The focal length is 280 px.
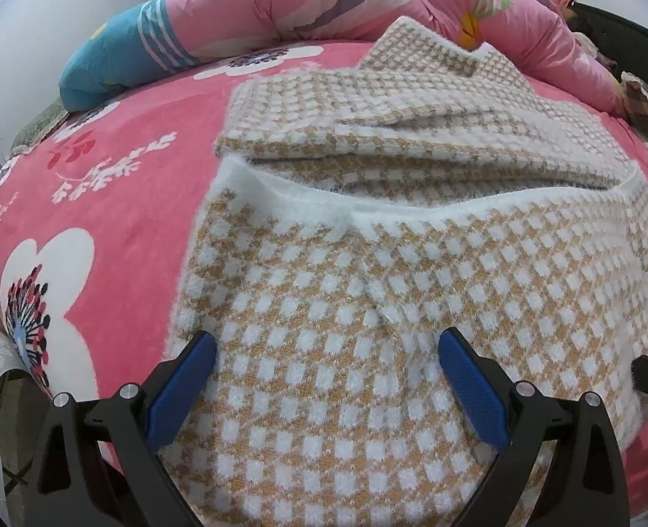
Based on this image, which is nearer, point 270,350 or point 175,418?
point 175,418

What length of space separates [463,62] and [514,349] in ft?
1.076

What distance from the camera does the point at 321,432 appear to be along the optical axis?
8.7 centimetres

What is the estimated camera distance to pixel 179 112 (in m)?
0.270

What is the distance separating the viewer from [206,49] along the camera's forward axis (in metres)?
0.430

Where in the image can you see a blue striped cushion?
(112, 62)

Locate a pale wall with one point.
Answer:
(53, 22)

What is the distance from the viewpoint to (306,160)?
0.485 feet

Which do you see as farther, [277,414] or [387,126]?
[387,126]

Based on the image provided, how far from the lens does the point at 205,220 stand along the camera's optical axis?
115mm

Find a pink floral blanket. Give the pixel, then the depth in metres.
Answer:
[112, 194], 0.185 metres

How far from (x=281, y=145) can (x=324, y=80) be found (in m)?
0.095

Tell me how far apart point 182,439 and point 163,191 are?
0.166 metres

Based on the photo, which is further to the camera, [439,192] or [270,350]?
[439,192]

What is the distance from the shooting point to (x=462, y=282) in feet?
0.351

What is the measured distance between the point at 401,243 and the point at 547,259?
0.073 metres

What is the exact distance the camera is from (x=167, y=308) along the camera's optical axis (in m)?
0.125

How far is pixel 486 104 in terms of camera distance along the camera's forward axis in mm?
162

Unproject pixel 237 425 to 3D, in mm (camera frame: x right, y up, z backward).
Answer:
(-32, -61, -88)

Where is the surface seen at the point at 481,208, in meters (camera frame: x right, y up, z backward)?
(0.078, 0.027, -0.121)
